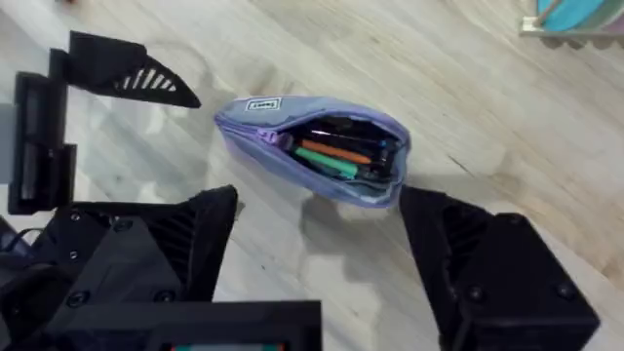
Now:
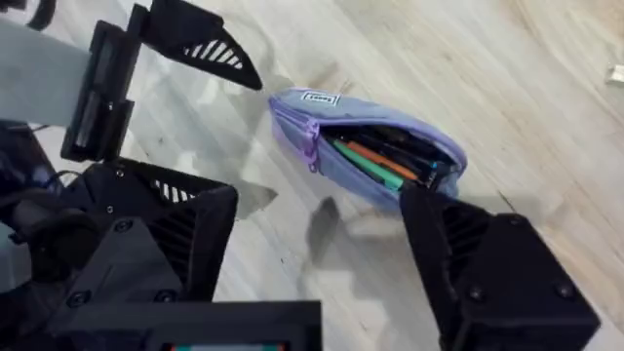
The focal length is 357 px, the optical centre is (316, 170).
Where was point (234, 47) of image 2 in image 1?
[163, 71]
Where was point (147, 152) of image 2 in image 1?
[107, 192]
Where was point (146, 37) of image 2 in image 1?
[71, 79]
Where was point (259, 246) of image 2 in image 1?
[238, 258]
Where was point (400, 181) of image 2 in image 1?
[354, 169]
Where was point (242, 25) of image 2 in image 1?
[173, 48]
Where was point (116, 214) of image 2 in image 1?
[82, 259]
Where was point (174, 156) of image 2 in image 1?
[135, 190]
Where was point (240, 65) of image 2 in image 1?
[174, 88]
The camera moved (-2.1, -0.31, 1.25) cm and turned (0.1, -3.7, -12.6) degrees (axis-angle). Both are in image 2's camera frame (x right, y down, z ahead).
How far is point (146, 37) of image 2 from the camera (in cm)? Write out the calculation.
In image 1: (71, 79)
Lens distortion: small
Corrected for the turn = (71, 79) rotated by (-0.1, 3.7, 12.6) degrees = (128, 36)
Disparity in x = 128 − 146 = -18 px
Pixels from centre = 128 − 316 = -188 px
Depth = (focal length × move right − pixels from centre × move ahead) / disparity = (357 × (-2.1) − (-188) × 1.25) / (-18) = (-749.7 − (-235)) / (-18) = -514.7 / (-18) = 28.6 cm
